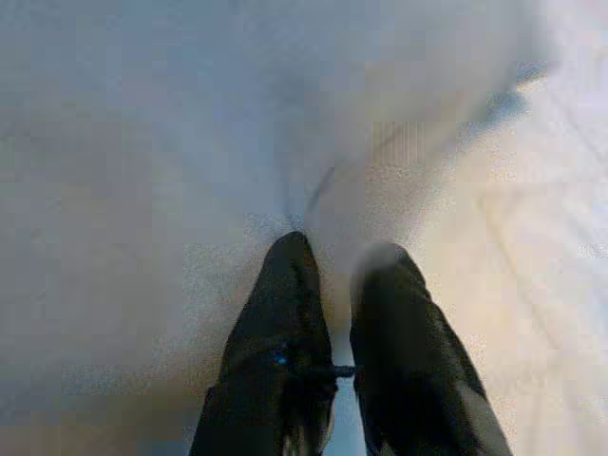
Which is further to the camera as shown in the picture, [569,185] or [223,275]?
[569,185]

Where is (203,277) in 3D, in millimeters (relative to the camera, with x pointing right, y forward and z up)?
(-22, 90, -11)

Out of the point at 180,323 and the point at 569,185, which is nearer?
the point at 180,323

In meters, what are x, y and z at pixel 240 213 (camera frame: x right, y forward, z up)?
(-0.015, 0.098, 0.004)

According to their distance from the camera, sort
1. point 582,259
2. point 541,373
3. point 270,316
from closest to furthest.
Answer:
point 270,316 → point 541,373 → point 582,259

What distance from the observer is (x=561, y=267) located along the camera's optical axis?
0.579 feet

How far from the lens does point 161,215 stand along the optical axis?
0.300 feet

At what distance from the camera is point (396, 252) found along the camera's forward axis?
0.079 metres

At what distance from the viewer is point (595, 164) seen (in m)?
0.215

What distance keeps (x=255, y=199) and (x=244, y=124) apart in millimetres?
19

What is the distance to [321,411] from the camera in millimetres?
69

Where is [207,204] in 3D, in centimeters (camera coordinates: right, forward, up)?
(-2.3, 9.6, 0.6)

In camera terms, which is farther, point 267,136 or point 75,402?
point 267,136

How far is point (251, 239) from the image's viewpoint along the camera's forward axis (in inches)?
3.79

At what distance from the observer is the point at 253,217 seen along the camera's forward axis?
9.8cm

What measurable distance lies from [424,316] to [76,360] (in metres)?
0.065

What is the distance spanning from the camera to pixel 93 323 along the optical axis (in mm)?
78

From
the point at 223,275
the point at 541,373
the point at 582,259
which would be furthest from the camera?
the point at 582,259

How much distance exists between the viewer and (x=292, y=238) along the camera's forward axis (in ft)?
0.273

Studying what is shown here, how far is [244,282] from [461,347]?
0.158 ft

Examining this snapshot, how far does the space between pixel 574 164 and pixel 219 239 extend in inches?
8.21

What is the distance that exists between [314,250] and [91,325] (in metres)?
0.051
